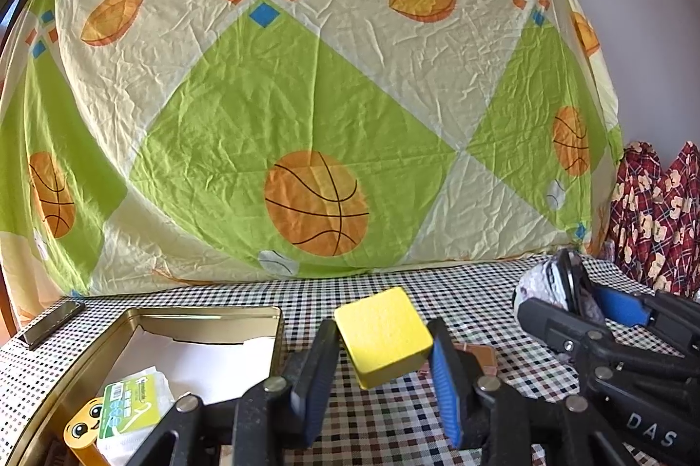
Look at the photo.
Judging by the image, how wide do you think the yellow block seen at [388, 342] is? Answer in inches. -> 1.2 inches.
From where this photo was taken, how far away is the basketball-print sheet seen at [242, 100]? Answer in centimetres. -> 34.6 centimetres.
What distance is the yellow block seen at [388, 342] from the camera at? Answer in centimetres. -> 10.2 centimetres.
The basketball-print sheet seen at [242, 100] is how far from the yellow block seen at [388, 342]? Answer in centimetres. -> 39.7 centimetres.
